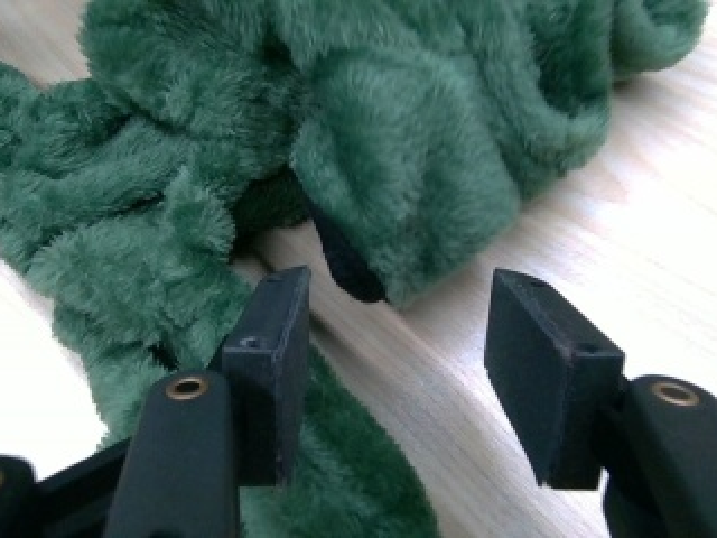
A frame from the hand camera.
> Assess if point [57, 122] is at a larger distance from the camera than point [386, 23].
Yes.
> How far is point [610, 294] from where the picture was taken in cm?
13.8 cm.
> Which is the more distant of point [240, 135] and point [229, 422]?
Point [240, 135].
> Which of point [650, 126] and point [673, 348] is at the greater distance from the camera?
Point [650, 126].
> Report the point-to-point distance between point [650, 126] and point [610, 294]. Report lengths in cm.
6.6 cm.
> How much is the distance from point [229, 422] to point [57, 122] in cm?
13.6 cm.
